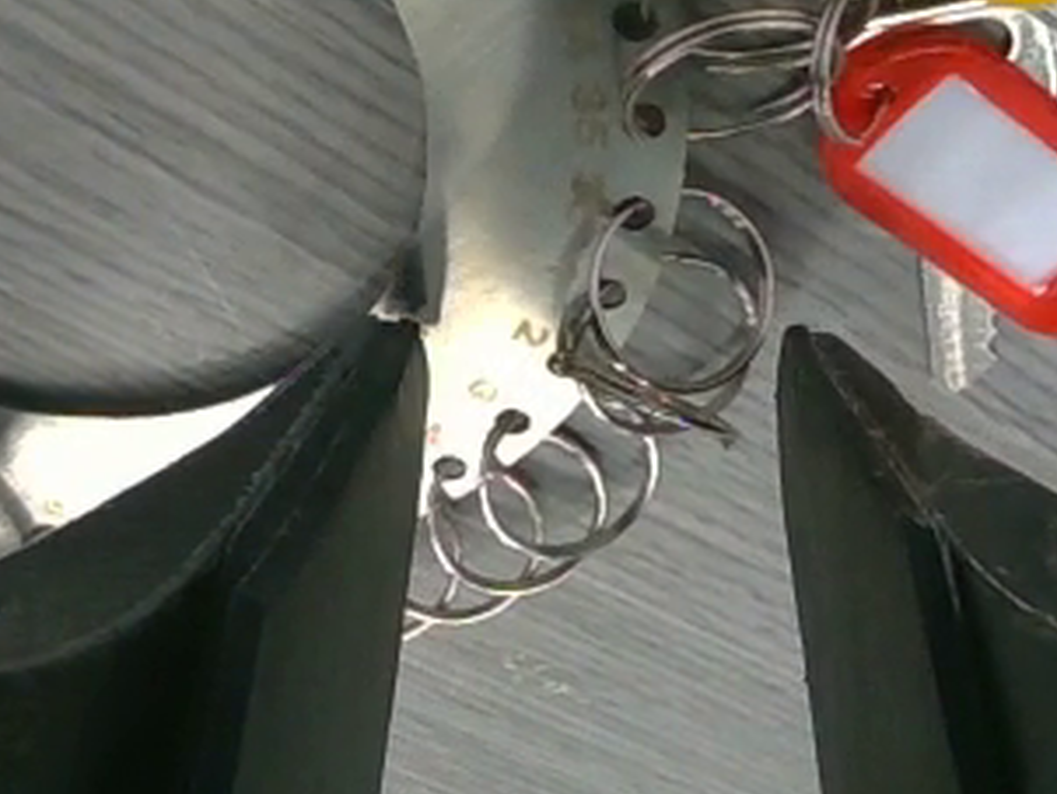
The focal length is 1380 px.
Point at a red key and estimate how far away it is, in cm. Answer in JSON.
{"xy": [967, 166], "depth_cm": 14.4}
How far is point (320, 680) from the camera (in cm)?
10.3
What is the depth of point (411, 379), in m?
0.149
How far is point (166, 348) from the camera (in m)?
0.162
